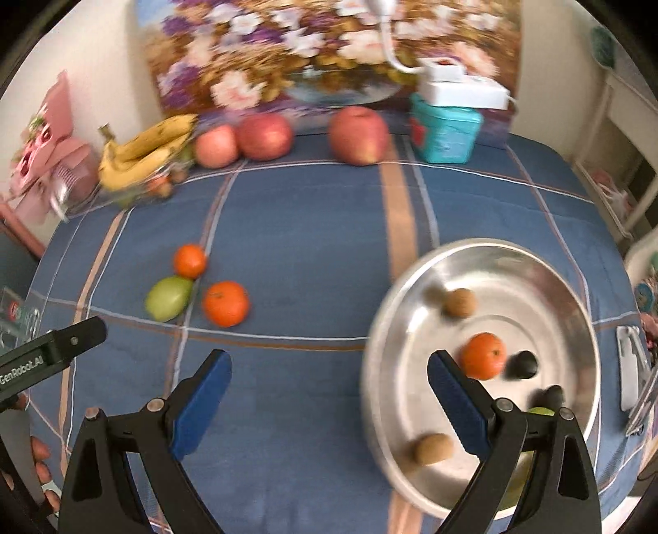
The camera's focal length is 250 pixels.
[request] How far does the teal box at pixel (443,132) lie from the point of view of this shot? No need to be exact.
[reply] 24 centimetres
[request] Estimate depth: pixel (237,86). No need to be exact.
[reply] 28 centimetres
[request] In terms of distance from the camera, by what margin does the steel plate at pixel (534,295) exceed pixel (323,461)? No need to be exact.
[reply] 3 centimetres
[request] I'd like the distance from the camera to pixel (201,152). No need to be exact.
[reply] 30 centimetres
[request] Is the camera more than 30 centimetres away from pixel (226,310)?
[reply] no
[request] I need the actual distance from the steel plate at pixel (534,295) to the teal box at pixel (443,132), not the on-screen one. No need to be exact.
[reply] 21 centimetres
